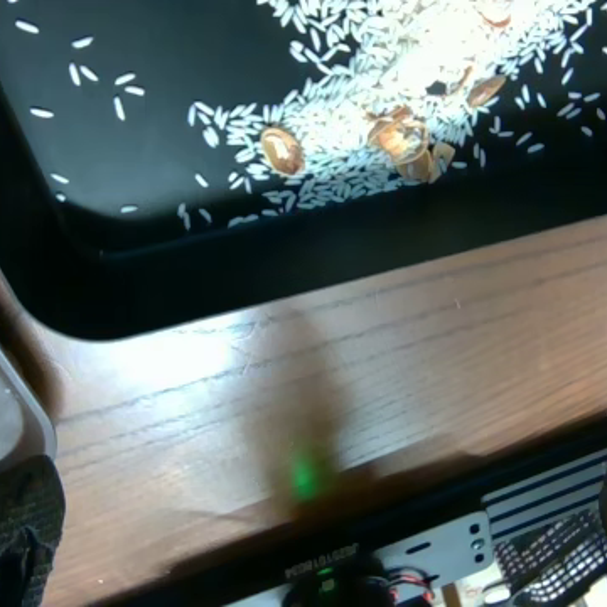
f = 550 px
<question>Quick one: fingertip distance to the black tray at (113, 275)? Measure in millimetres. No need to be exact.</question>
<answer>139</answer>
